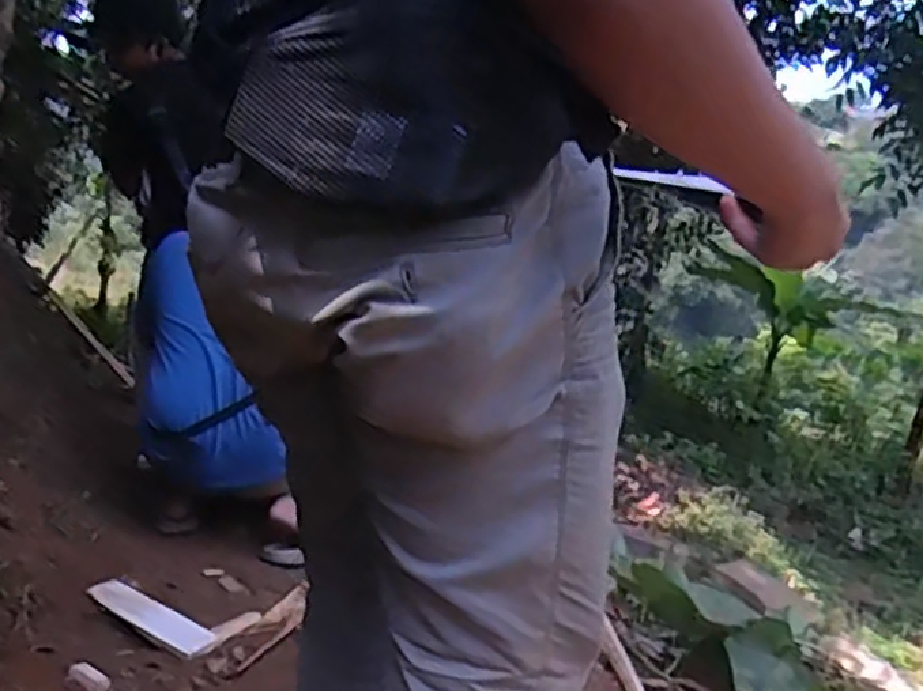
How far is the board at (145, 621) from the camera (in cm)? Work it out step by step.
Opposite edges: (92, 585), (206, 651)
Real size ≈ 25.6 cm
Apparent size = √((206 − 92)² + (651 − 585)²) = 132 px
Focal length ≈ 860 px
Distance = focal length × real size ÷ apparent size = 860 × 25.6 ÷ 132 = 166.8 cm
